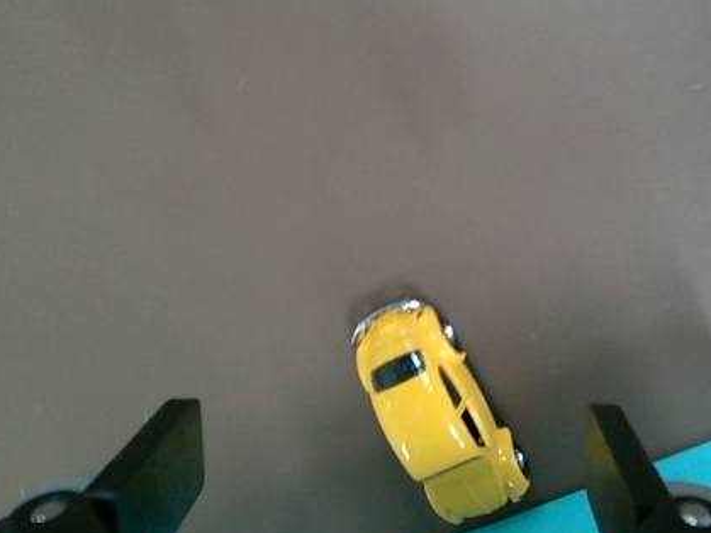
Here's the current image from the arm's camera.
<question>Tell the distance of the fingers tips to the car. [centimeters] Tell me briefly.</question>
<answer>12.6 centimetres.</answer>
